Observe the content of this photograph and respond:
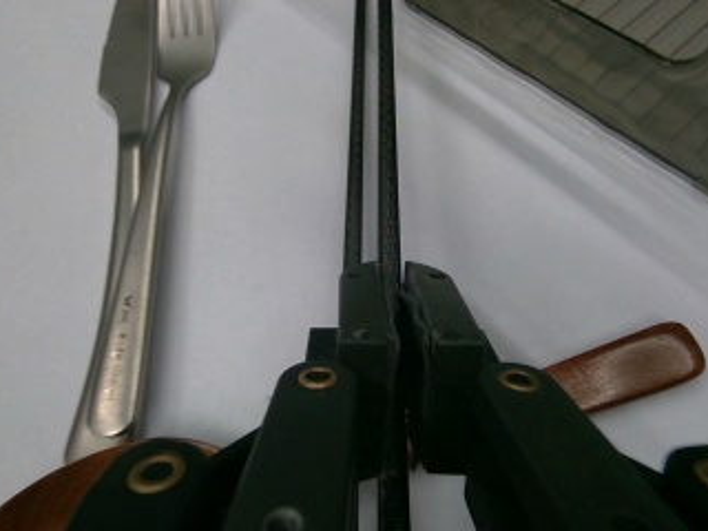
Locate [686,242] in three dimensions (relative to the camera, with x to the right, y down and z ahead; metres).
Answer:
(0.098, -0.007, 0.143)

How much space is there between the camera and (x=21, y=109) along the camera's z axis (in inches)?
7.30

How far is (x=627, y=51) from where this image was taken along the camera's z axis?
14.0cm

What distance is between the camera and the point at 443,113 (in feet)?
0.56

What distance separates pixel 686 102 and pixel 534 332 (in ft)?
0.26

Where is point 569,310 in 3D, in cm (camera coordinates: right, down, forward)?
(6.0, 1.3, 13.6)

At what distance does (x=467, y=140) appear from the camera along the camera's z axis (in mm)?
165

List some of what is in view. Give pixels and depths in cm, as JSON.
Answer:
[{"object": "steel fork", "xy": [162, 167], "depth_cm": 16.2}, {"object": "wooden spoon", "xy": [636, 357], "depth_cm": 12.4}]

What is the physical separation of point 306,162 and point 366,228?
0.03m

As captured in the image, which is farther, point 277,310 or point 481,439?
point 277,310

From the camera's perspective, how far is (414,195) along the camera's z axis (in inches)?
6.14

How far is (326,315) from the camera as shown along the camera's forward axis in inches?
5.48

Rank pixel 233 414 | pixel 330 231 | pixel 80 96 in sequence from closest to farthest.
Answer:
pixel 233 414, pixel 330 231, pixel 80 96

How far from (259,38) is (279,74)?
0.02 meters

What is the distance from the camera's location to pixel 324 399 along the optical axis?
0.217 ft

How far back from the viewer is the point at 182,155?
6.68 inches

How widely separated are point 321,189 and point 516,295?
0.07m

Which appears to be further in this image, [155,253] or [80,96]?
[80,96]
